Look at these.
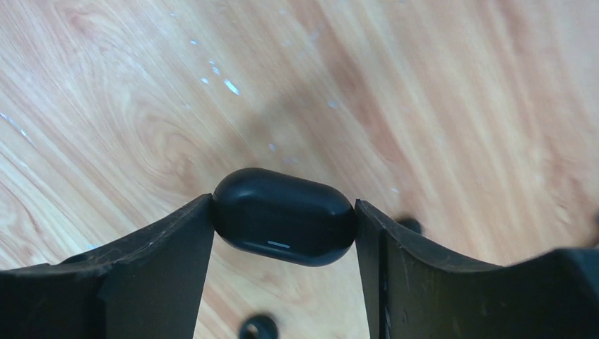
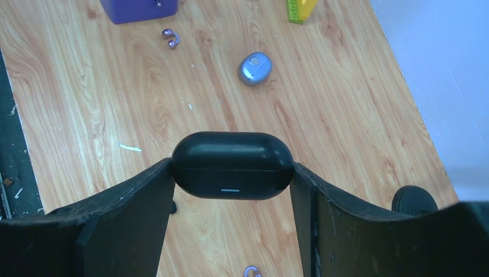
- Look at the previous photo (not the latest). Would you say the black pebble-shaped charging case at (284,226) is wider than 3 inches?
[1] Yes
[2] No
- [2]
